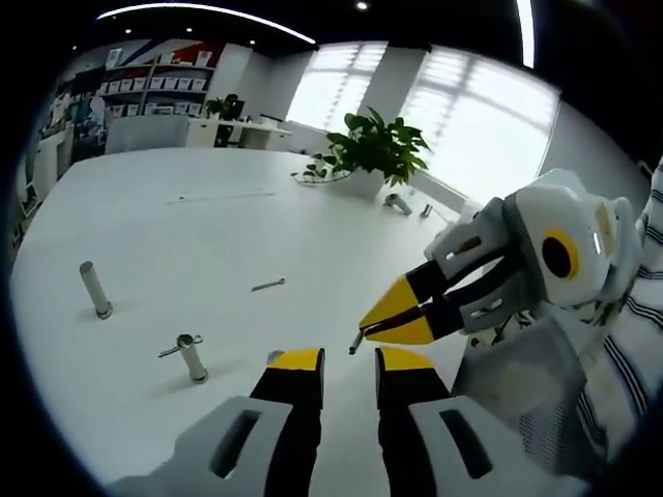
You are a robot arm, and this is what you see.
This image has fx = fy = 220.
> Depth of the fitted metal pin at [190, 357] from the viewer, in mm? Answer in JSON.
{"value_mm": 119}
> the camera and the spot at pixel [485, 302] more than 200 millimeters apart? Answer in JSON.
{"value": false}
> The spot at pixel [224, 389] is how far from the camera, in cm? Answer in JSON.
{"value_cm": 14.7}
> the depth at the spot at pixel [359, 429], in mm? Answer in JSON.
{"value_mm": 161}
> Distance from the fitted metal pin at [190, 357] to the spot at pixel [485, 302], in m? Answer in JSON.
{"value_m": 0.213}
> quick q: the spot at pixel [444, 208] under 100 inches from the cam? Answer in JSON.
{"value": true}
